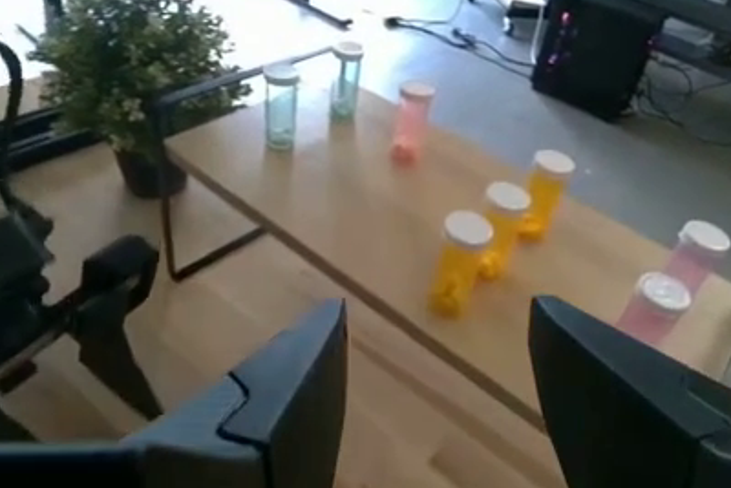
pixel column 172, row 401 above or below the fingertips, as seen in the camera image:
below
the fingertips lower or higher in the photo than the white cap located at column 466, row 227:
lower
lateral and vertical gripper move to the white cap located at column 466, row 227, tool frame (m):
0.030 right, 0.060 down
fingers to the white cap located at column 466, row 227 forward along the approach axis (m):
0.202
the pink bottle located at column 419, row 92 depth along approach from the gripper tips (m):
0.345
